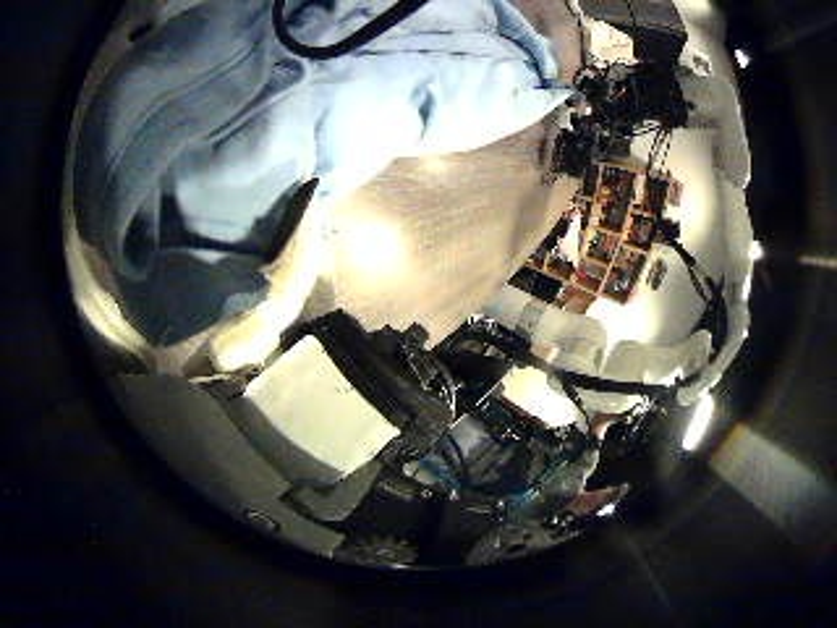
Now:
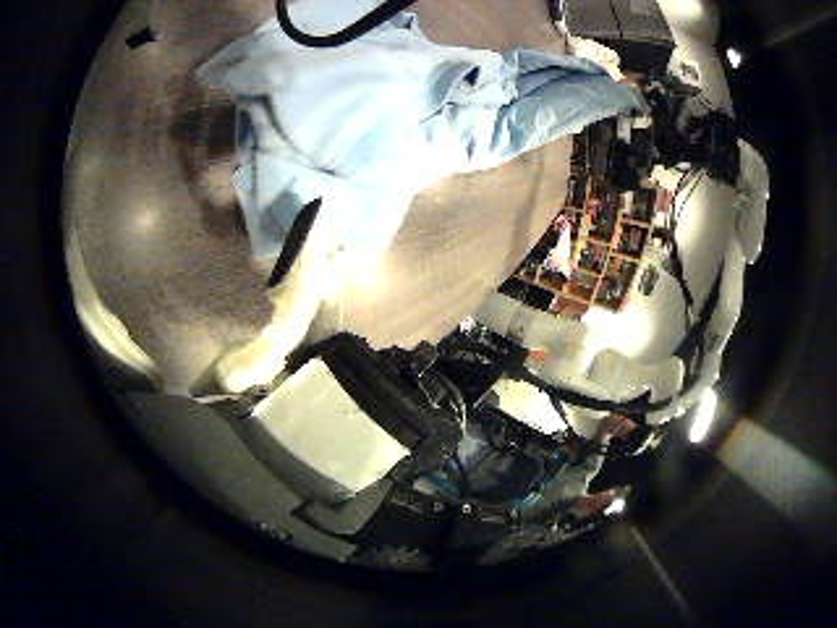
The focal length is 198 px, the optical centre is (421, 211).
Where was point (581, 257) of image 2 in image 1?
[590, 247]
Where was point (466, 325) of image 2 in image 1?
[475, 319]
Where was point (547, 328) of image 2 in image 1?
[557, 324]
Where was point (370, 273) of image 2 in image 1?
[367, 263]
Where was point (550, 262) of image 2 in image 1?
[558, 252]
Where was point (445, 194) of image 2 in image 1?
[454, 174]
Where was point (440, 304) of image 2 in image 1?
[448, 295]
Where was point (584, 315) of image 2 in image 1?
[591, 305]
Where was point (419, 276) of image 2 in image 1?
[424, 265]
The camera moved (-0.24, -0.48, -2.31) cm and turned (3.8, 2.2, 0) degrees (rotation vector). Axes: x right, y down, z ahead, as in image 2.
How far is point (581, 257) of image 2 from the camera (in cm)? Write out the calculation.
In image 1: (590, 247)
Lens distortion: too large to triangulate
Depth ≈ 187.0 cm
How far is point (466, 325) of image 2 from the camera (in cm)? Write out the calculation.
In image 1: (475, 319)
Lens distortion: too large to triangulate
Depth ≈ 48.3 cm
